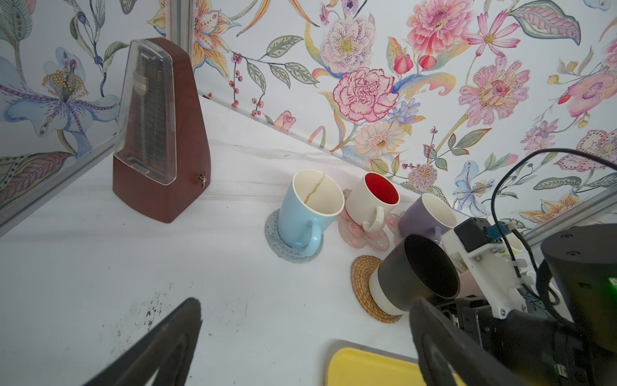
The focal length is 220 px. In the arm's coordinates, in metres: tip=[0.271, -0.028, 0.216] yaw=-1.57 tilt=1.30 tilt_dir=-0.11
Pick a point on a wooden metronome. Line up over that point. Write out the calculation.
Wooden metronome: at (161, 154)
Spot straight below the gripper: (229, 385)
Offset right in the picture ≈ -0.137 m
Offset up in the picture ≈ 0.181 m
Picture right, in the arm's axes = (cos(yaw), sin(yaw)) = (cos(-1.57), sin(-1.57)) = (0.001, -1.000)
Picture up, in the arm's axes = (-sin(yaw), cos(yaw)) = (1.000, 0.001)
Move = offset right * picture right + offset up * picture up = -0.137 * (0.001, -1.000) + 0.181 * (1.000, 0.001) = (0.181, 0.137) m
Goal = tip + move = (0.271, -0.028) + (0.181, 0.137) = (0.452, 0.109) m
Length of the move = sqrt(0.181^2 + 0.137^2) = 0.227 m
Lined up before moving (within 0.02 m)? 0.227 >= 0.02, so no
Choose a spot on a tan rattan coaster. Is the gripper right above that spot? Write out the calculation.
Tan rattan coaster: at (365, 264)
Spot straight below the gripper: (229, 385)
Offset right in the picture ≈ 0.203 m
Offset up in the picture ≈ 0.164 m
Picture right, in the arm's axes = (cos(yaw), sin(yaw)) = (cos(-1.57), sin(-1.57)) = (0.001, -1.000)
Picture up, in the arm's axes = (-sin(yaw), cos(yaw)) = (1.000, 0.001)
Move = offset right * picture right + offset up * picture up = 0.203 * (0.001, -1.000) + 0.164 * (1.000, 0.001) = (0.164, -0.203) m
Goal = tip + move = (0.271, -0.028) + (0.164, -0.203) = (0.435, -0.231) m
Length of the move = sqrt(0.164^2 + (-0.203)^2) = 0.261 m
Lined up (within 0.02 m)? 0.261 >= 0.02, so no
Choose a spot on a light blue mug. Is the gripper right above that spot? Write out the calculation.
Light blue mug: at (303, 227)
Spot straight below the gripper: (229, 385)
Offset right in the picture ≈ 0.054 m
Offset up in the picture ≈ 0.153 m
Picture right, in the arm's axes = (cos(yaw), sin(yaw)) = (cos(-1.57), sin(-1.57)) = (0.001, -1.000)
Picture up, in the arm's axes = (-sin(yaw), cos(yaw)) = (1.000, 0.001)
Move = offset right * picture right + offset up * picture up = 0.054 * (0.001, -1.000) + 0.153 * (1.000, 0.001) = (0.153, -0.054) m
Goal = tip + move = (0.271, -0.028) + (0.153, -0.054) = (0.424, -0.082) m
Length of the move = sqrt(0.153^2 + (-0.054)^2) = 0.162 m
Lined up (within 0.02 m)? 0.162 >= 0.02, so no
